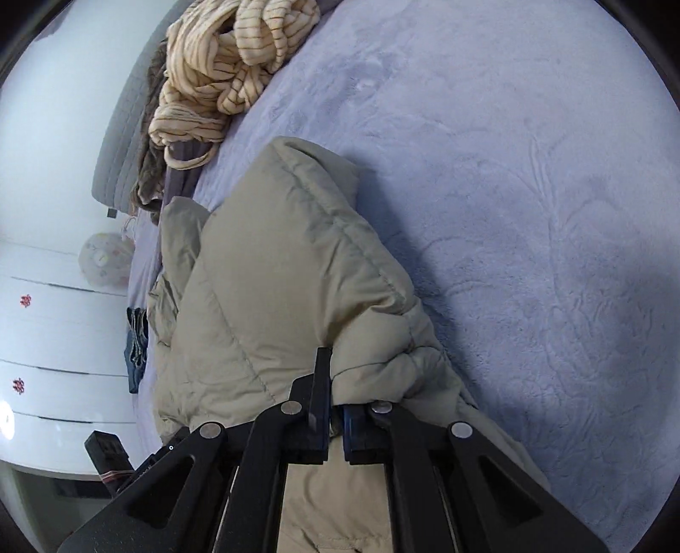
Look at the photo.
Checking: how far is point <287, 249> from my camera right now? 11.6 centimeters.
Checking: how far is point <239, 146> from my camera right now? 30.9 centimeters.
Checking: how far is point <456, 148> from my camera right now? 10.6 centimeters.
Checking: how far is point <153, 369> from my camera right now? 48.4 centimeters.
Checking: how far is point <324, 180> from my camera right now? 11.6 centimeters.
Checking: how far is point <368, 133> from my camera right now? 14.8 centimeters.
